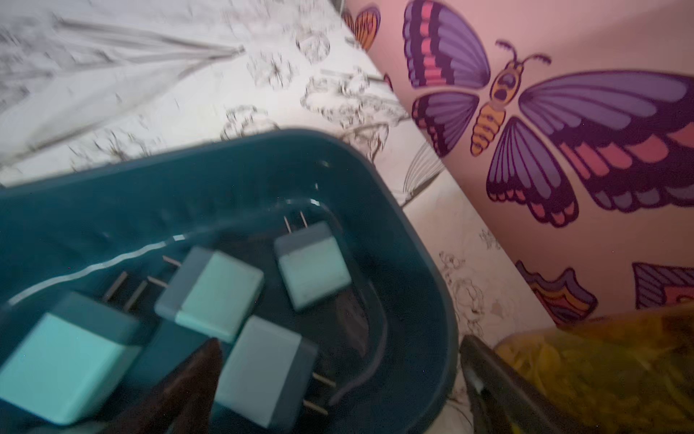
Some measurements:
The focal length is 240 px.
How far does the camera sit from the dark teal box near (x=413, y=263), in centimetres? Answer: 14.8 cm
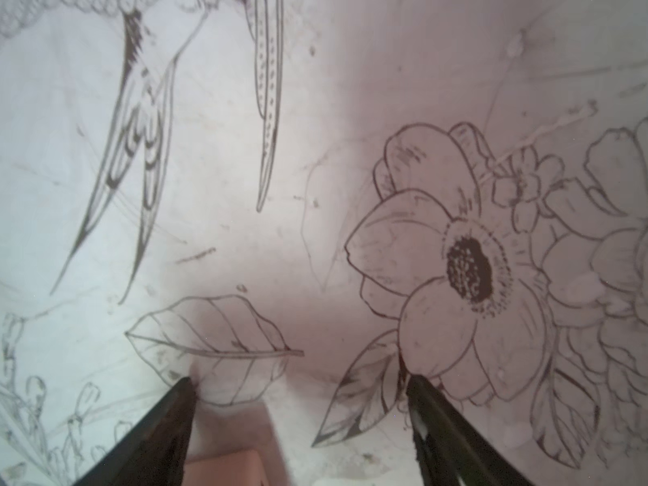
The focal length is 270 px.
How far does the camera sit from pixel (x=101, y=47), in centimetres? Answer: 7.2 cm
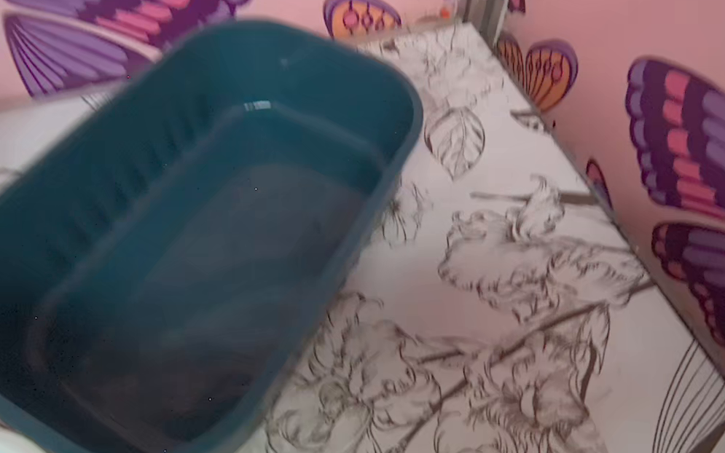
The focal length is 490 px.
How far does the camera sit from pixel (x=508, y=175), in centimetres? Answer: 34.9 cm
